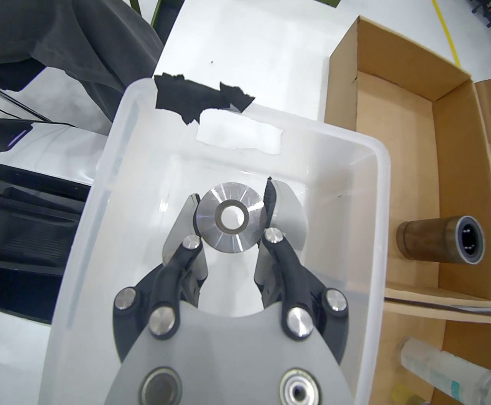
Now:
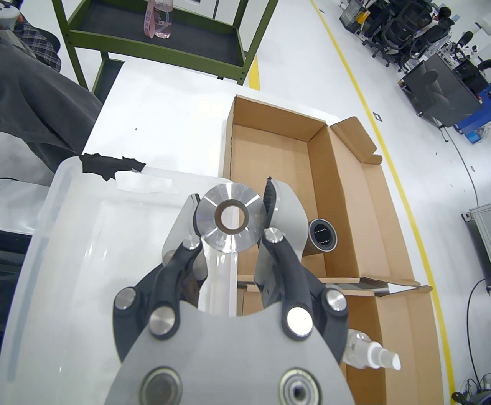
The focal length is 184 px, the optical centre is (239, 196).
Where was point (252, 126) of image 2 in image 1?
[363, 70]
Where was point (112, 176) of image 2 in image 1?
[196, 117]
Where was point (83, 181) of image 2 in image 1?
[153, 124]
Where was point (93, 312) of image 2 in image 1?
hidden
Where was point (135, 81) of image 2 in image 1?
[210, 0]
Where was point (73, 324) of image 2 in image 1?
hidden
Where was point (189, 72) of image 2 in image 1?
out of view
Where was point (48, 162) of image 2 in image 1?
[106, 109]
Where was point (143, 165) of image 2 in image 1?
[251, 99]
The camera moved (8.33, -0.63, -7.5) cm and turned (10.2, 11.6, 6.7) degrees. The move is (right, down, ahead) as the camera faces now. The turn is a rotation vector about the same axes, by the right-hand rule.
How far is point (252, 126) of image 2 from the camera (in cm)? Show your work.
Match in image 1: (363, 70)
Lens distortion: too large to triangulate
Depth: about 40.5 cm
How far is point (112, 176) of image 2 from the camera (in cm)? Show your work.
Match in image 1: (196, 117)
Lens distortion: small
Corrected for the turn = (196, 117) rotated by (-10.2, -11.6, -6.7) degrees = (151, 157)
Disparity in x = 151 - 112 = 39 px
Pixels from centre = 151 - 239 = -88 px
Depth = (focal length * move right - pixels from centre * move ahead) / disparity = (184 * 8.33 - (-88) * (-7.5)) / 39 = (1532.72 - 660) / 39 = 872.72 / 39 = 22.4 cm
